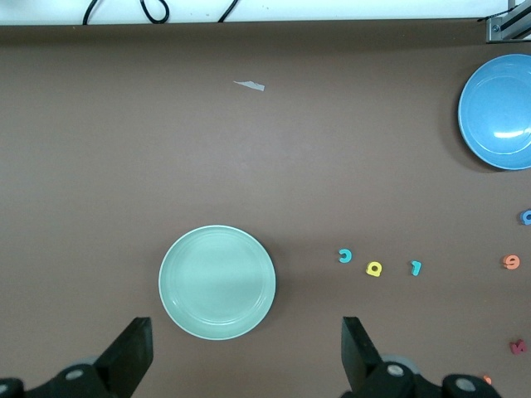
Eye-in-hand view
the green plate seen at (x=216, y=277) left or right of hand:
left
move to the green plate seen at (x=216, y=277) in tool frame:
80 mm to the left / 104 mm down / 392 mm forward
